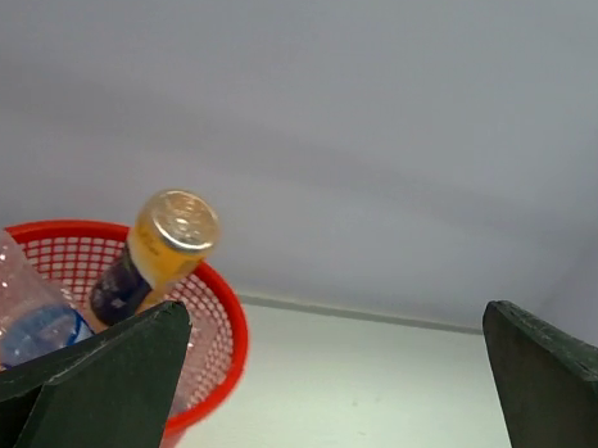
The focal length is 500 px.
The bin at (220, 317): nearer than 48 cm to the end effector's fingertips? Yes or no?

yes

